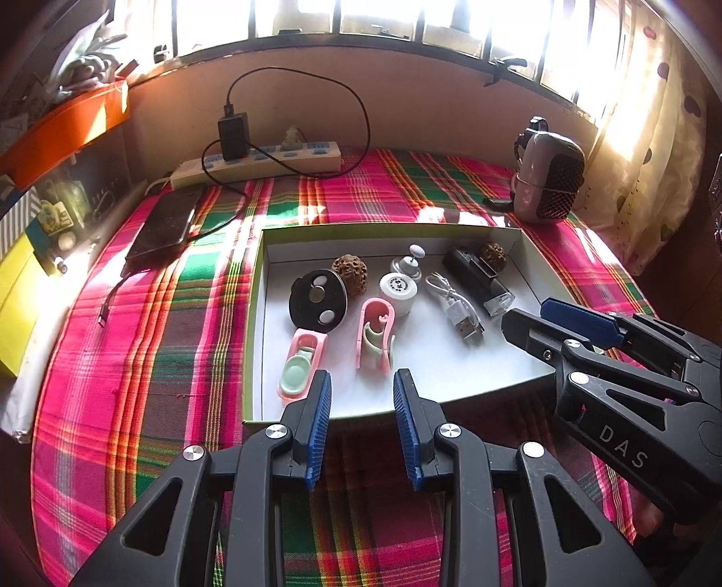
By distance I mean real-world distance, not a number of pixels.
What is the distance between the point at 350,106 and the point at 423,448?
0.49m

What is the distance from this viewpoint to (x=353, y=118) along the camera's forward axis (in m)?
0.40

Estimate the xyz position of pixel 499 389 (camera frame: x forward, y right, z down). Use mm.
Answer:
(128, 72, 43)

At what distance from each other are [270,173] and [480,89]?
41.6cm

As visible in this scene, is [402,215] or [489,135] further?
[489,135]

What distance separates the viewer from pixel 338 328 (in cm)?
18.8

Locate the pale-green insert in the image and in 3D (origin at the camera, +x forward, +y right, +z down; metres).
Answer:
(376,336), at (0.171, 0.009, 0.018)

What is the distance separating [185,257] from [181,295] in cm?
5.2

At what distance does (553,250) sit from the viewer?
0.940 feet

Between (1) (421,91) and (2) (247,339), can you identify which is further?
(1) (421,91)

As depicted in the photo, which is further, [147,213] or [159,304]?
[147,213]

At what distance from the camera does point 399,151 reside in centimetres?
44.7

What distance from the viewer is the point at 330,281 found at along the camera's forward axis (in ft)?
0.60

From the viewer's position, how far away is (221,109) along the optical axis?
1.102ft

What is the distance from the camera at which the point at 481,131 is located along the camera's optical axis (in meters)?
0.44

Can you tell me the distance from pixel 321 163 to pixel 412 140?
8.45 inches

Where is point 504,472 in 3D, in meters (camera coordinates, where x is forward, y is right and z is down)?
(0.062, 0.041, 0.047)

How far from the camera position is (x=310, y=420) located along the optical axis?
0.08 meters
